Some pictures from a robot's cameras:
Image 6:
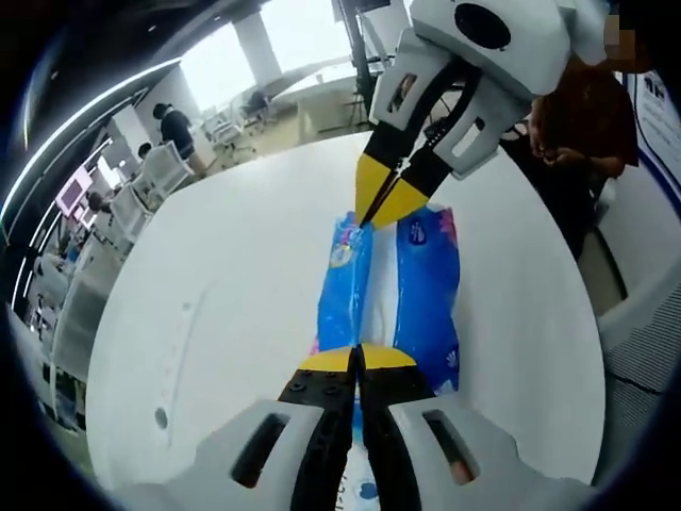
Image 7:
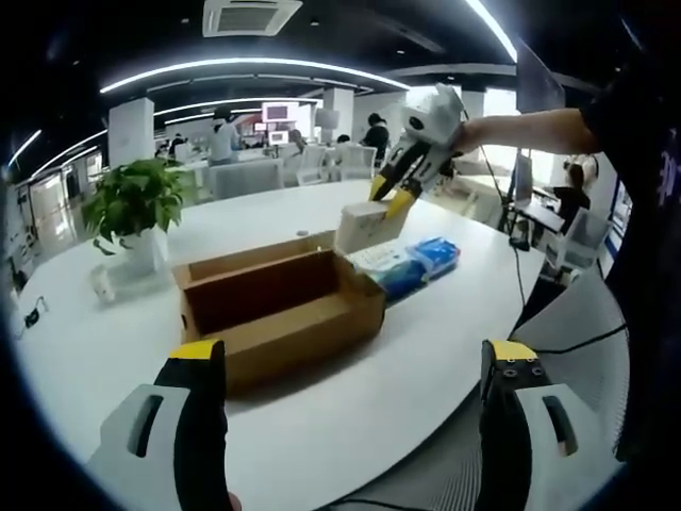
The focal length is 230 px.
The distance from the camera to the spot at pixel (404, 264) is 17 in.
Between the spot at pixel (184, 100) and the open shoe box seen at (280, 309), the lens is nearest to the open shoe box seen at (280, 309).
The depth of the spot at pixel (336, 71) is 172 in.
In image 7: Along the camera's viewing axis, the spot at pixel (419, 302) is 17 in out.
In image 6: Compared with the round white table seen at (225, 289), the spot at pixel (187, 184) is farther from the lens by 70 in.
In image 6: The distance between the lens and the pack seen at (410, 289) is 5 in.
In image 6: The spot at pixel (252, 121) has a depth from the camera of 137 in.
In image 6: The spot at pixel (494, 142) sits 4 in from the camera.
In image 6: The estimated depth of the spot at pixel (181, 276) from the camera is 14 in.
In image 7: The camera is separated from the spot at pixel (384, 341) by 14 in.
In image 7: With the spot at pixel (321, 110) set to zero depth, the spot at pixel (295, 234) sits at -105 in.
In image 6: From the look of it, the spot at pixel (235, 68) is 122 in from the camera.
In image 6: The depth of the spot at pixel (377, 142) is 5 in.
